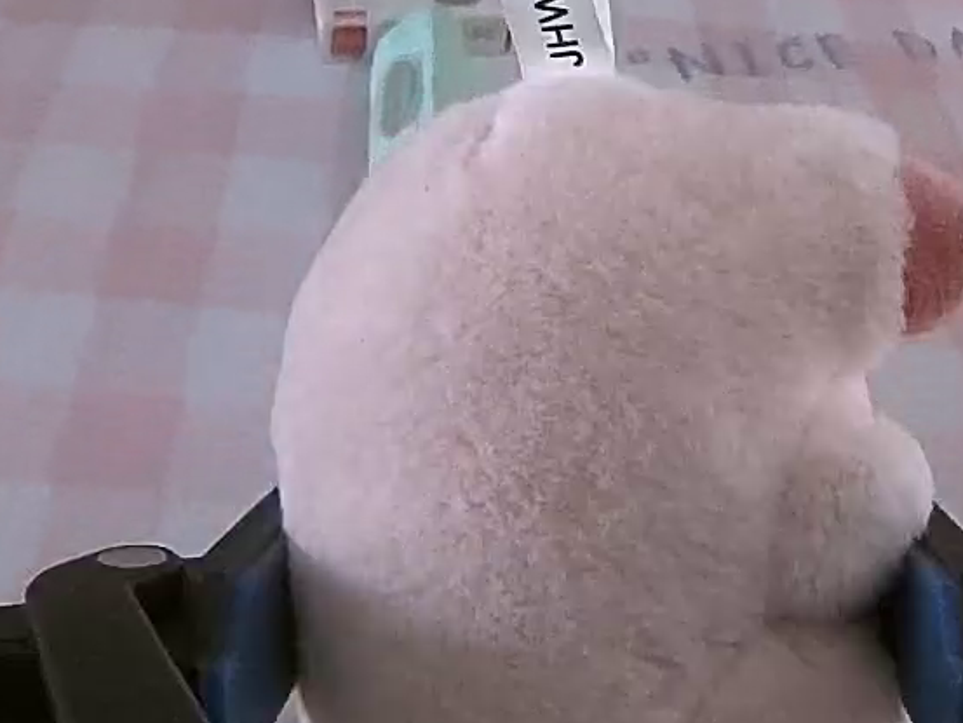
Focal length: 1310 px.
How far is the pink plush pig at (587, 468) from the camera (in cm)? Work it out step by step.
Real span ≈ 6.2 cm
Edge pixels: (270, 434), (930, 506)
Span in the image = √((930 - 270)² + (506 - 434)²) = 664 px
Distance = focal length × real span / span in the image = 1310 × 6.2 / 664 = 12.2 cm
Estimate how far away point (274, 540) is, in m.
0.117
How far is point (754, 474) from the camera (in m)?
0.112
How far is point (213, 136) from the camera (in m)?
0.336
